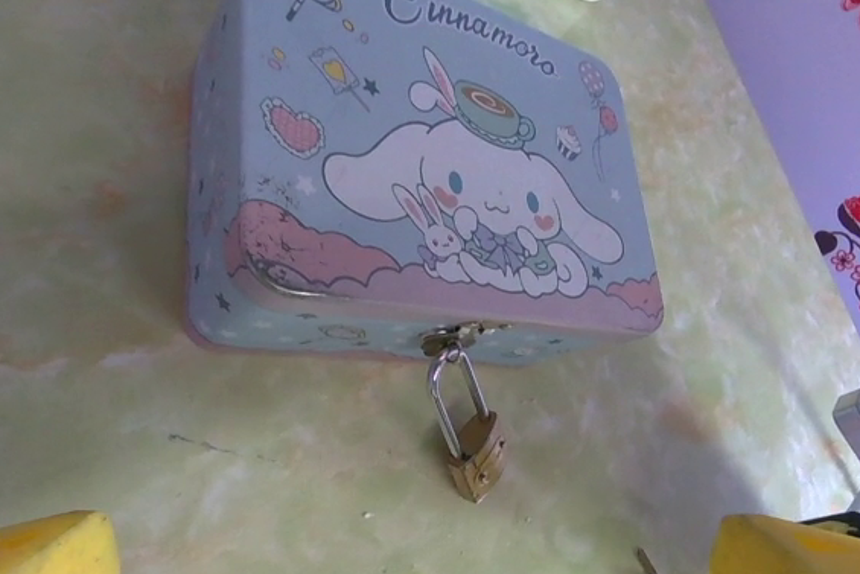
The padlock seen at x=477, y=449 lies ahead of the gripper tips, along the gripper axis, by 11.5 centimeters.
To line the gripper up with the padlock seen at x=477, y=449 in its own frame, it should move 2.5 centimeters to the right and 9.0 centimeters down.
